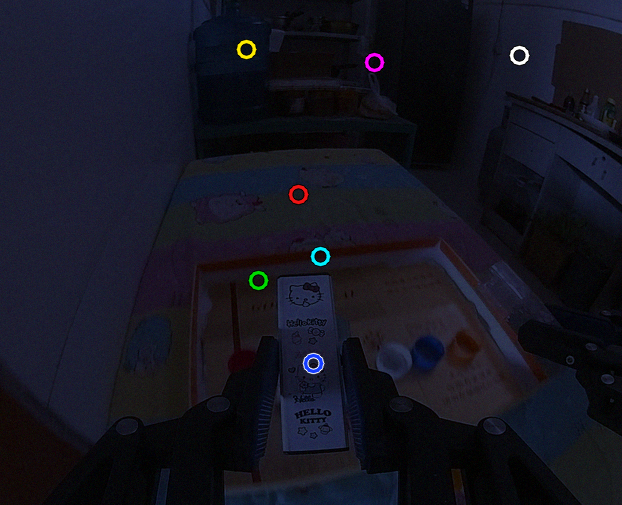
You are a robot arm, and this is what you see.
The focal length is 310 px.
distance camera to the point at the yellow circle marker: 836 mm
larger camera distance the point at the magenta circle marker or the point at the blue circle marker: the point at the magenta circle marker
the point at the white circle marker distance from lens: 1396 mm
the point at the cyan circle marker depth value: 345 mm
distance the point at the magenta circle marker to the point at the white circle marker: 1089 mm
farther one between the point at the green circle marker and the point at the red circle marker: the point at the red circle marker
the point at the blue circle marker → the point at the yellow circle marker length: 1038 mm
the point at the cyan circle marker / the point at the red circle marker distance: 212 mm
